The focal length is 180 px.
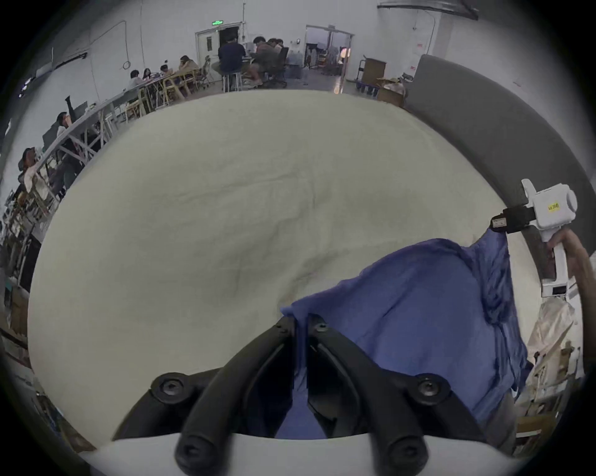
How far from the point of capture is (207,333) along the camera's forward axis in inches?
6.66

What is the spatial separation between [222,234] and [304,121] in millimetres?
468

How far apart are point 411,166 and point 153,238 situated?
2.013 feet

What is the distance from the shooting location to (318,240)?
248 mm

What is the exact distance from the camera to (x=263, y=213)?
268mm

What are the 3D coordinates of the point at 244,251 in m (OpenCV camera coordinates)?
(-0.072, 0.018, 0.231)

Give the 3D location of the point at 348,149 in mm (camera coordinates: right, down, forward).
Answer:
(129, -228, 403)

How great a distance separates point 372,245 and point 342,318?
0.130 m

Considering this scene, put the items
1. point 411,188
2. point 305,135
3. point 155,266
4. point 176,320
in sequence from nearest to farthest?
point 176,320 → point 155,266 → point 411,188 → point 305,135

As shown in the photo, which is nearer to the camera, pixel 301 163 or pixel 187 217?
pixel 187 217

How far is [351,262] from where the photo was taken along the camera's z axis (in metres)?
0.233

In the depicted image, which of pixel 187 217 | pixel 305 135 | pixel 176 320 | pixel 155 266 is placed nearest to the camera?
pixel 176 320

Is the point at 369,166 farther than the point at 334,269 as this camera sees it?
Yes

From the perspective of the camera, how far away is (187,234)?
0.779 ft

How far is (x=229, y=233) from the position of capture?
0.243 metres

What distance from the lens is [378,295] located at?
0.178 metres

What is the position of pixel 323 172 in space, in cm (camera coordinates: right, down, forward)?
(5.1, -13.2, 33.6)

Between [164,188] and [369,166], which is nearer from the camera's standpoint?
[164,188]

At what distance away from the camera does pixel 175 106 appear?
68.7cm

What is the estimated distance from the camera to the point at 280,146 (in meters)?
0.385

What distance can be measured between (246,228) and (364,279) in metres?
0.175

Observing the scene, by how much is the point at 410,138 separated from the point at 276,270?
2.373 feet

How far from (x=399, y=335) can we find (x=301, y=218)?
207mm
